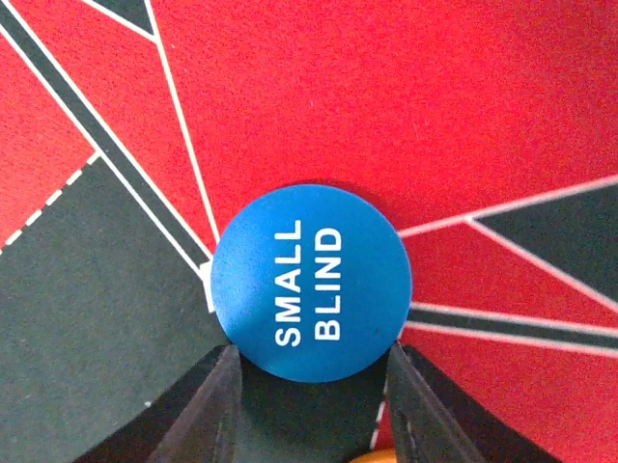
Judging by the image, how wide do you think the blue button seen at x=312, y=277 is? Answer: 4.6 cm.
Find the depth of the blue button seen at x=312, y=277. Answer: 8.7 cm.
